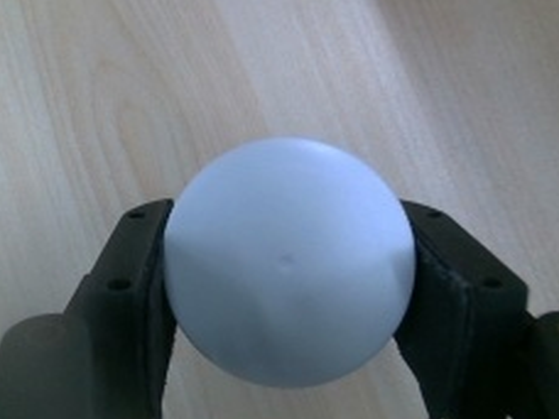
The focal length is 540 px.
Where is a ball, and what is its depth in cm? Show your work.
Position in the image: (288, 236)
Opposite edges: (165, 262), (415, 262)
Size in the image = 415 - 165 = 250 px
True size ~ 4.0 cm
Distance = focal length * true size / size in the image = 540 * 4.0 / 250 = 8.6 cm
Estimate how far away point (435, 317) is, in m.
0.08
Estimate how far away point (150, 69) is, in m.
0.15
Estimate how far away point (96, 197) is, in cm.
15.3
